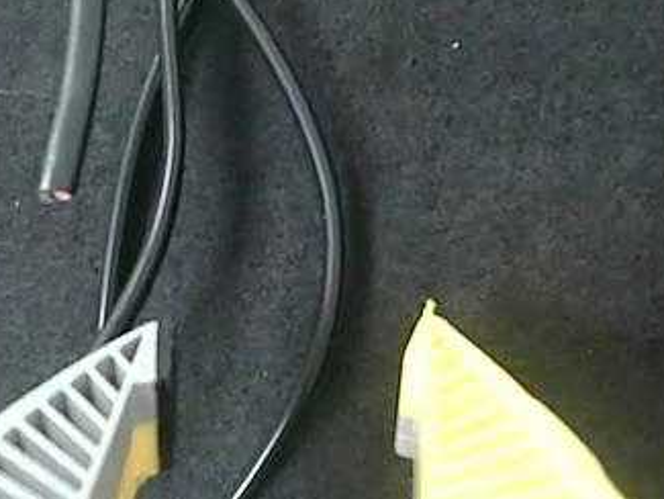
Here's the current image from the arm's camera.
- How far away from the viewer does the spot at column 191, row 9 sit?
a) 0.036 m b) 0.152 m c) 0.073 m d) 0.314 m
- b)
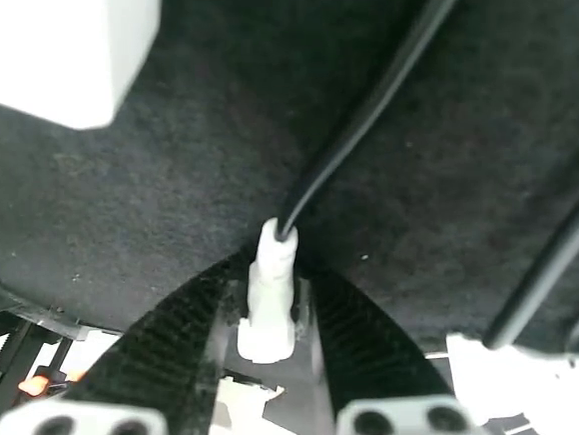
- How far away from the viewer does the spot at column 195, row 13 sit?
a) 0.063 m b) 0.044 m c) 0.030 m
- a)
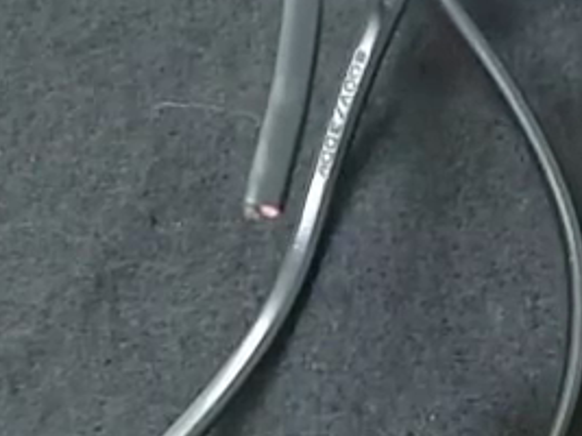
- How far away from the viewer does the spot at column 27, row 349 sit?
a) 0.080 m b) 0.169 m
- b)
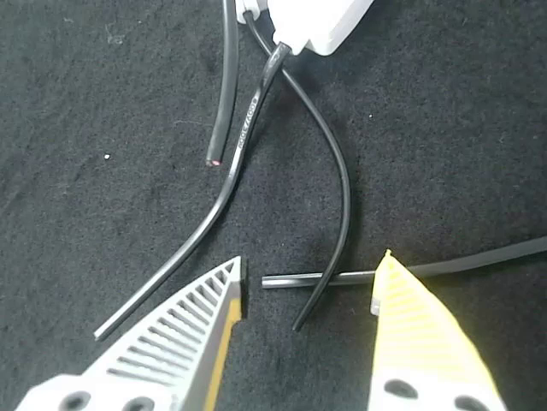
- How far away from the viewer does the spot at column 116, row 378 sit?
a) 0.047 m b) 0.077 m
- b)
